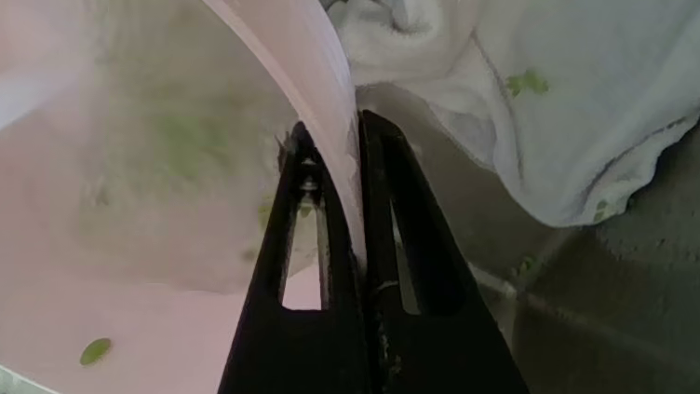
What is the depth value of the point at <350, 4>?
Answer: 388 mm
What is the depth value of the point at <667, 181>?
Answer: 370 mm
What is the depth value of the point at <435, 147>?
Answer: 456 mm
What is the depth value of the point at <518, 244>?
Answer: 474 mm
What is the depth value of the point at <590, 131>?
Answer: 383 mm
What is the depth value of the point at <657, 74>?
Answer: 349 mm
